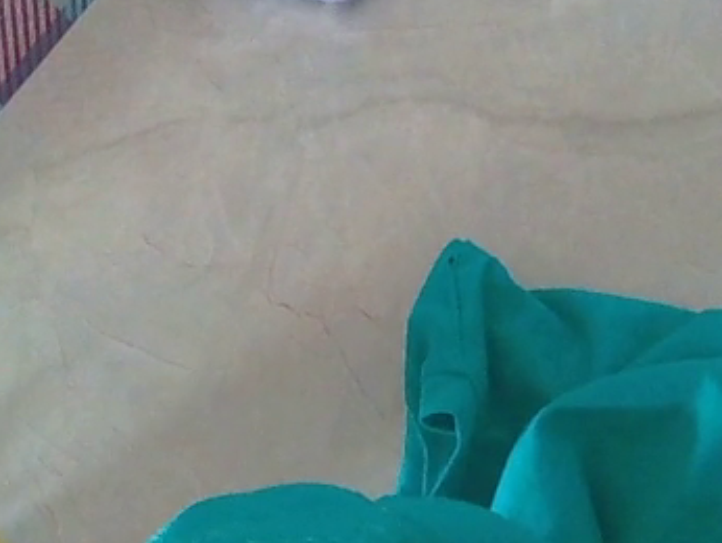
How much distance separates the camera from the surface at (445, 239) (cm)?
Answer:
34.7
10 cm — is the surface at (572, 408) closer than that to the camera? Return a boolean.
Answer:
False
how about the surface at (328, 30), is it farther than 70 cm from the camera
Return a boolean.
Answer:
False
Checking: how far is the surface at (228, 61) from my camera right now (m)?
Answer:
0.486
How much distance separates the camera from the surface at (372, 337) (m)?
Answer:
0.341
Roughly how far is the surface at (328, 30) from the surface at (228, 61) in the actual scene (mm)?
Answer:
69
